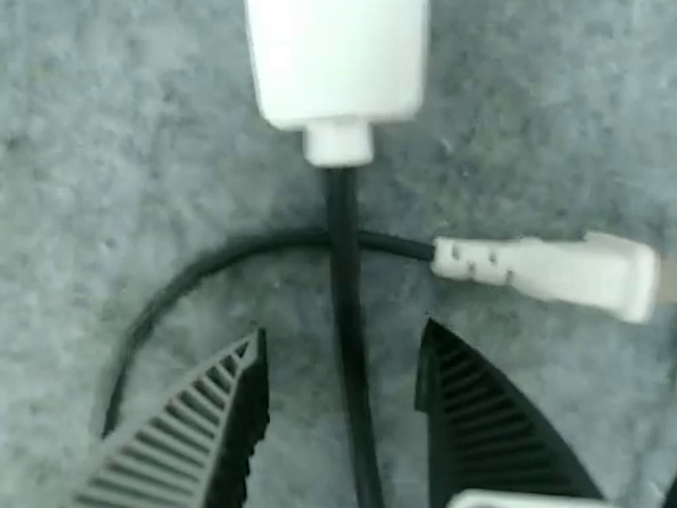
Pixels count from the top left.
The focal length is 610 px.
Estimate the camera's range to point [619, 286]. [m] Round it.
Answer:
0.11 meters from the camera.
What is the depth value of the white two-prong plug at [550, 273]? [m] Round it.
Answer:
Looks like 0.11 meters.
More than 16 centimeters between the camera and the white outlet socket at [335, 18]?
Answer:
nope
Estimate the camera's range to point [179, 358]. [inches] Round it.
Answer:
Looks like 5 inches.
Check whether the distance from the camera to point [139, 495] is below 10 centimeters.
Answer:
yep
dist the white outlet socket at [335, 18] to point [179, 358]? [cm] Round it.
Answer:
It comes to 7 centimeters.
